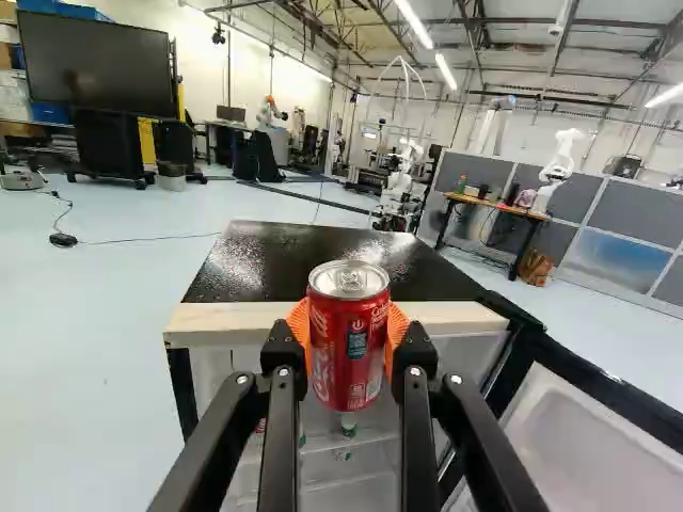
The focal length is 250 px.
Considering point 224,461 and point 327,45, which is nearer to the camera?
point 224,461

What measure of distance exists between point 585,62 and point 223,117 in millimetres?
8415

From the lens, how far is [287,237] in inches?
21.93

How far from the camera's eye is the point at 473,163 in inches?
123.28

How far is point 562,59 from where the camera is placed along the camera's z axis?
5721 mm

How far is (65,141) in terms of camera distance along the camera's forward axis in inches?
145.07

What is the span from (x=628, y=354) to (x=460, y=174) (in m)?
2.40

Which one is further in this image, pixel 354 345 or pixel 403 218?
pixel 403 218

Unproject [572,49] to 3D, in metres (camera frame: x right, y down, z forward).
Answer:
(5.058, -5.020, 5.609)

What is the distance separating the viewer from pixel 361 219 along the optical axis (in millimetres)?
4034

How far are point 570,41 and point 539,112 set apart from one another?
56.29 inches

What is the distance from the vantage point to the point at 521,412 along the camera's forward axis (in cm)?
33.0

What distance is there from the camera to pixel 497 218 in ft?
10.52

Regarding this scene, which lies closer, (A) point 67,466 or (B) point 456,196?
(A) point 67,466

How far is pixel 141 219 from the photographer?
8.307ft

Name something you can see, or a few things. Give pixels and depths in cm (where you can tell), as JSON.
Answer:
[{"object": "fridge", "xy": [311, 257], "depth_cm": 47.9}, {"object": "upright red can", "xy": [351, 353], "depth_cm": 16.9}, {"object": "cable", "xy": [161, 238]}]

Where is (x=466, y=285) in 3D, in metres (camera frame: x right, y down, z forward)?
(0.210, 0.031, 0.467)

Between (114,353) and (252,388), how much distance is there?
1419 millimetres
